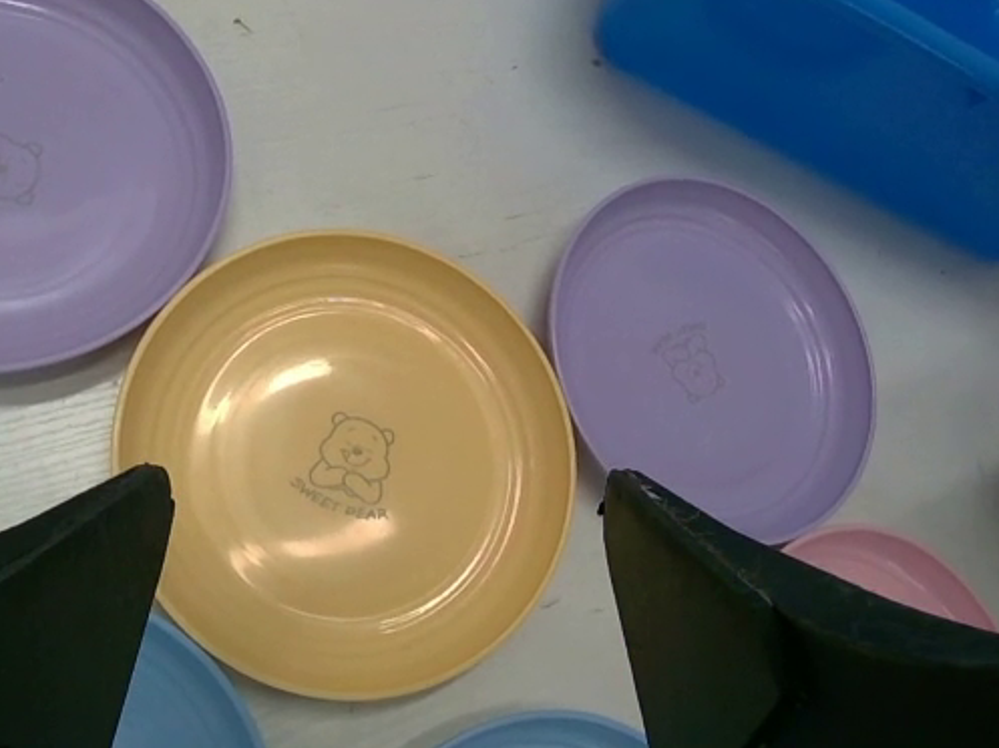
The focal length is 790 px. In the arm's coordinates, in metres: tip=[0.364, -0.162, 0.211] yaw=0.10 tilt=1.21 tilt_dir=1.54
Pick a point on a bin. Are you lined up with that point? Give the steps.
Bin: pixel (871, 27)
Going straight down, the gripper lands at: (244, 571)
Gap right in the image ≈ 0.253 m
Gap up in the image ≈ 0.247 m
Image right, in the arm's axes = (cos(yaw), sin(yaw)) = (cos(0.10), sin(0.10)) = (0.995, 0.100)
Image up, in the arm's axes = (-sin(yaw), cos(yaw)) = (-0.100, 0.995)
Move = gap right · image right + gap up · image up = 0.253 · (0.995, 0.100) + 0.247 · (-0.100, 0.995) = (0.227, 0.271) m
Goal = tip + move = (0.364, -0.162) + (0.227, 0.271) = (0.591, 0.109) m
Length of the move = √(0.227² + 0.271²) = 0.354 m
Lined up (within 0.02 m)? 0.354 ≥ 0.02, so no
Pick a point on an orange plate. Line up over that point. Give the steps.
Orange plate: pixel (346, 461)
Going straight down, the gripper lands at: (244, 571)
Gap right in the image ≈ 0.041 m
Gap up in the image ≈ 0.049 m
Image right, in the arm's axes = (cos(yaw), sin(yaw)) = (cos(0.10), sin(0.10)) = (0.995, 0.100)
Image up, in the arm's axes = (-sin(yaw), cos(yaw)) = (-0.100, 0.995)
Move = gap right · image right + gap up · image up = 0.041 · (0.995, 0.100) + 0.049 · (-0.100, 0.995) = (0.036, 0.053) m
Goal = tip + move = (0.364, -0.162) + (0.036, 0.053) = (0.400, -0.109) m
Length of the move = √(0.036² + 0.053²) = 0.064 m
Lined up to begin with (within 0.02 m)? 0.064 ≥ 0.02, so no
